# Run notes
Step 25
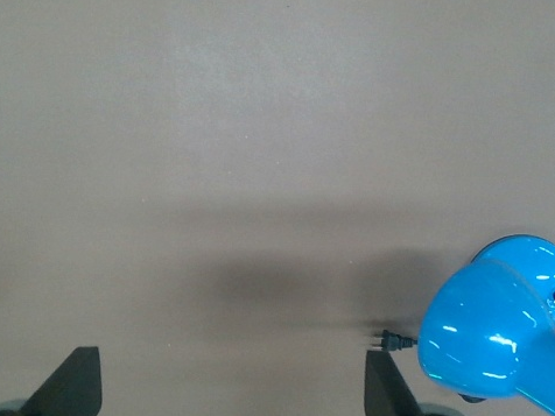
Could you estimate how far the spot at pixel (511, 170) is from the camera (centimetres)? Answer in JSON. {"value_cm": 55.3}
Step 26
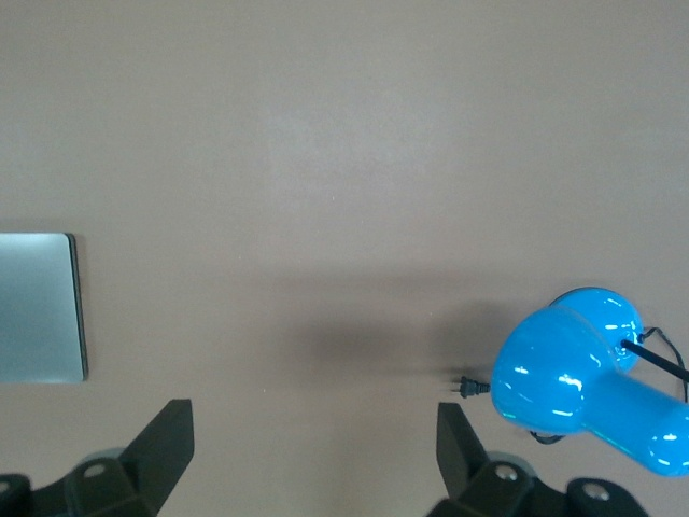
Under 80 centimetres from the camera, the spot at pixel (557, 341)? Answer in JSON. {"value": true}
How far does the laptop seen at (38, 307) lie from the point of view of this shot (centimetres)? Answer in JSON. {"value_cm": 57.0}
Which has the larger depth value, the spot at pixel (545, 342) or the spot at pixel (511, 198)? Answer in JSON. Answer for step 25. {"value": "spot at pixel (511, 198)"}
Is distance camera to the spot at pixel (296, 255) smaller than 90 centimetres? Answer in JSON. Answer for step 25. {"value": true}
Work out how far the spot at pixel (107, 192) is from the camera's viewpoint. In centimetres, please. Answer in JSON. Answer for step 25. {"value_cm": 54.8}
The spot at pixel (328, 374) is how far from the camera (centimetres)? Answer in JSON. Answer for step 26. {"value_cm": 58.1}
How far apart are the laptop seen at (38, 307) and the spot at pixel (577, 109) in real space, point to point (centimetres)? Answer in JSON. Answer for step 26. {"value_cm": 76.3}
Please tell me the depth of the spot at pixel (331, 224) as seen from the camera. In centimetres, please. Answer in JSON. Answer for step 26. {"value_cm": 55.1}
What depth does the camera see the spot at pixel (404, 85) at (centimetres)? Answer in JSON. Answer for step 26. {"value_cm": 52.3}
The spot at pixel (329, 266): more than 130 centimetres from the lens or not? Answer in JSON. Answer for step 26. {"value": false}
